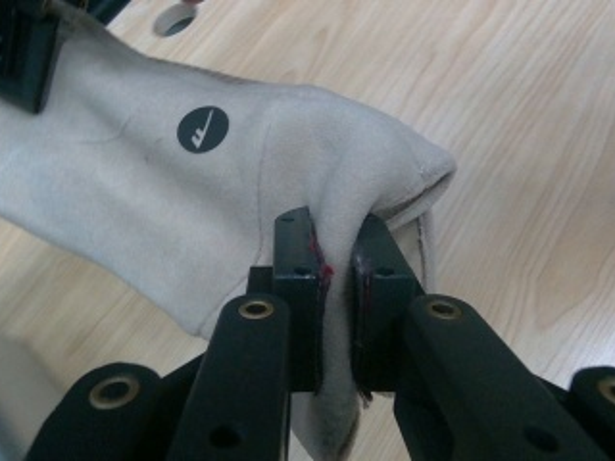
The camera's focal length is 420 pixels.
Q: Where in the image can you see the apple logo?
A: I can't find the apple logo in this picture.
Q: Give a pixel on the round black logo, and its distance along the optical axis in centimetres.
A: (202, 129), 13 cm
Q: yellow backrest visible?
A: nope
